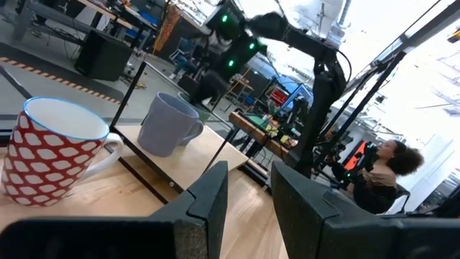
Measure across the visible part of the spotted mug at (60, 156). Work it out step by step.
Actual size ≈ 12.2 cm
Edge pixels: (43, 205), (80, 106)
Size in pixels = √((80 - 43)² + (205 - 106)²) = 106 px
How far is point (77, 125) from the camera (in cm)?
26.7
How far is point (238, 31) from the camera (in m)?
0.49
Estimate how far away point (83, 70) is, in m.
3.04
